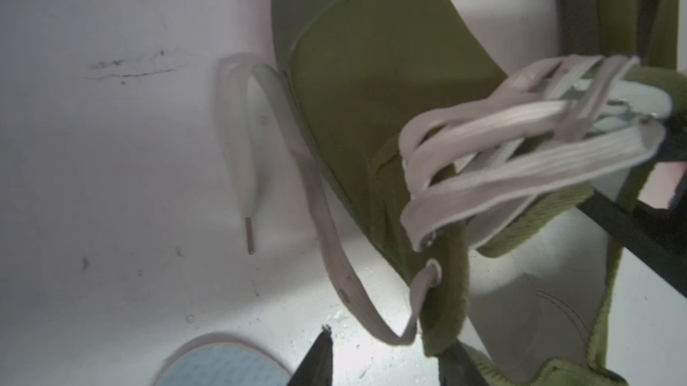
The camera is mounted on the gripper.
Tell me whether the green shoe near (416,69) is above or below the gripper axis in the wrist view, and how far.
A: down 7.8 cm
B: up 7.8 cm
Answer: B
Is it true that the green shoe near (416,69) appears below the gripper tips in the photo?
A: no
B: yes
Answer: A
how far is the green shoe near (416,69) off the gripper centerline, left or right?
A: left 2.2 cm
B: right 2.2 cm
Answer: B
